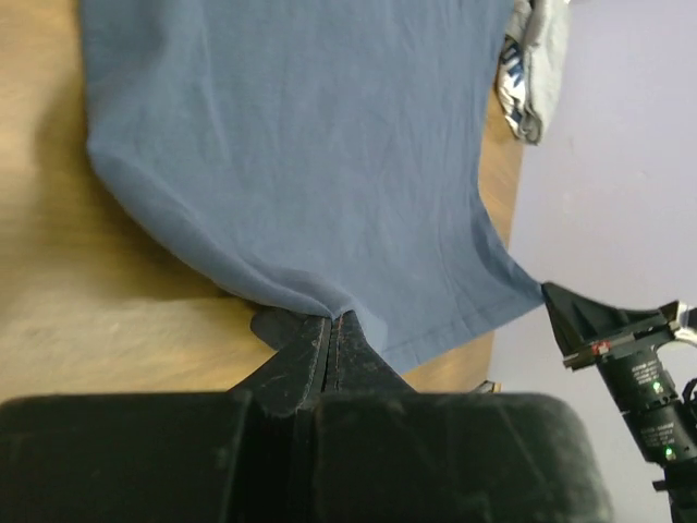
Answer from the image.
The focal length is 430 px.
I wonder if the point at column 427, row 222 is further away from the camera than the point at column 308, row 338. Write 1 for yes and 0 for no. 1
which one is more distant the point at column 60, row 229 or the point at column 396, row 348 point at column 396, row 348
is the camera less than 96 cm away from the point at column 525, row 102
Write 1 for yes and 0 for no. 1
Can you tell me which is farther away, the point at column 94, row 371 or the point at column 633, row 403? point at column 633, row 403
